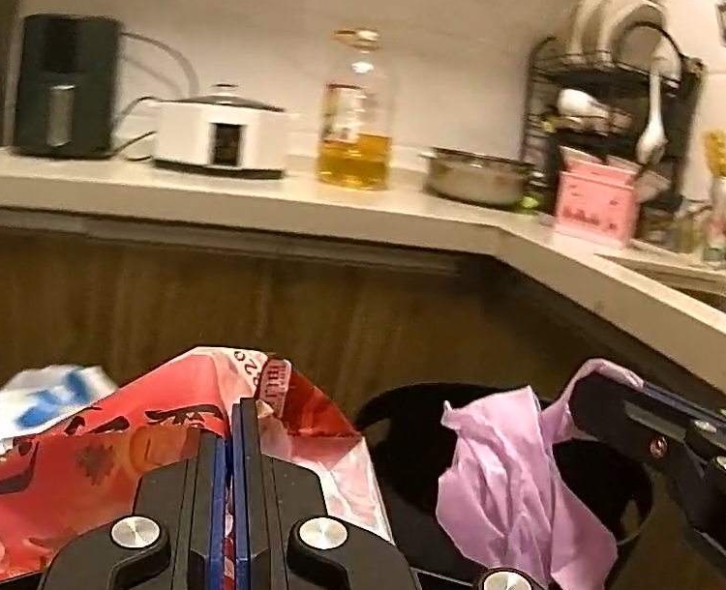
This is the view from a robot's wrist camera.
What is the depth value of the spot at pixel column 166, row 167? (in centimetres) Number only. 106.1
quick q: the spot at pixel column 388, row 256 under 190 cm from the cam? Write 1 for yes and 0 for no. 1
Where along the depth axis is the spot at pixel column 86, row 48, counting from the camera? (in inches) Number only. 40.1
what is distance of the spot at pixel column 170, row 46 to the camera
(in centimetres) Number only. 124.4
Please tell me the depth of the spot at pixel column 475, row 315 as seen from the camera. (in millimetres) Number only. 998
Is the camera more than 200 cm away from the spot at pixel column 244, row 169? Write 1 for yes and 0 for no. 0
